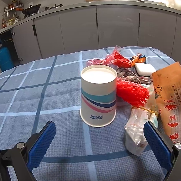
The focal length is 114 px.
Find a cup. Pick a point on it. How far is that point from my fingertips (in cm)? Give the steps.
Where the fingertips would meet: pixel (98, 120), depth ≈ 13.1 cm
Cup: pixel (98, 95), depth ≈ 15.5 cm
Forward = object depth - fingertip depth = 15.5 - 13.1 = 2.4 cm
Right of the fingertips ≈ -0.1 cm
Down from the fingertips ≈ -2.9 cm
Total distance = √(forward² + right² + down²) = √(2.4² + (-0.1)² + (-2.9)²) = 3.8 cm
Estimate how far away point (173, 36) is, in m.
0.938
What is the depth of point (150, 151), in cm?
14.5
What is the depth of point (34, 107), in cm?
23.4
